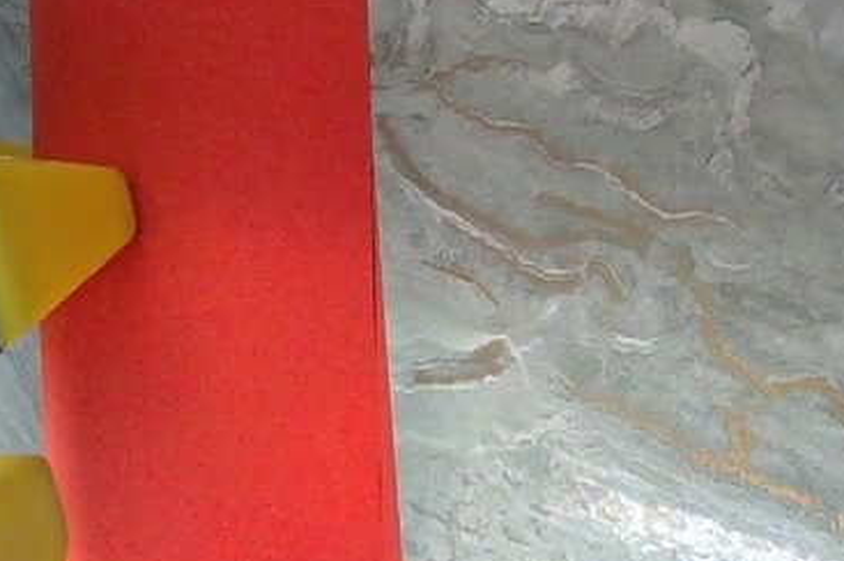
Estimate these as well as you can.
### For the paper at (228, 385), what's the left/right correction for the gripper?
0.057 metres left

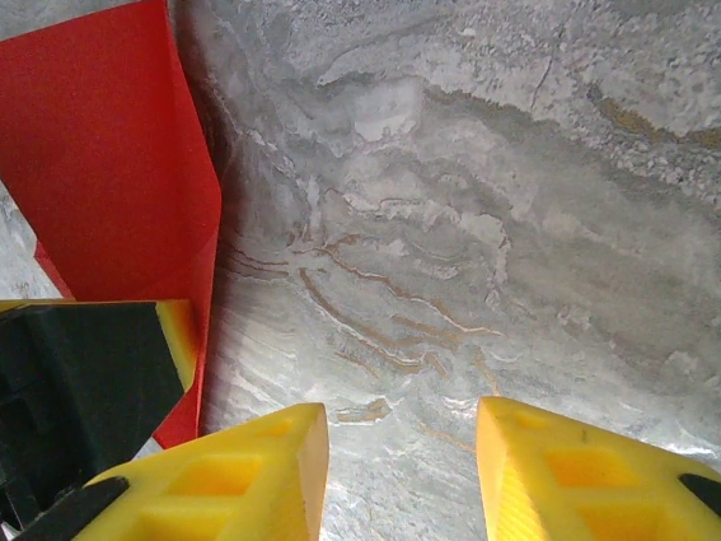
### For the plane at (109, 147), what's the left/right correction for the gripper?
0.112 metres left

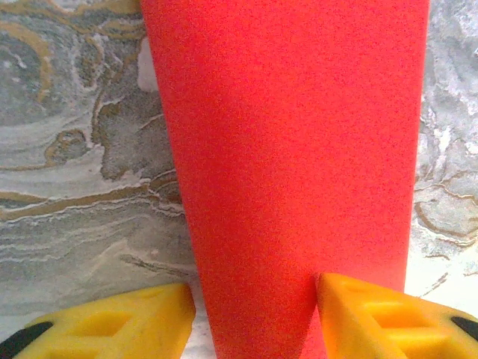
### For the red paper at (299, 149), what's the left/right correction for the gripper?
0.015 metres right

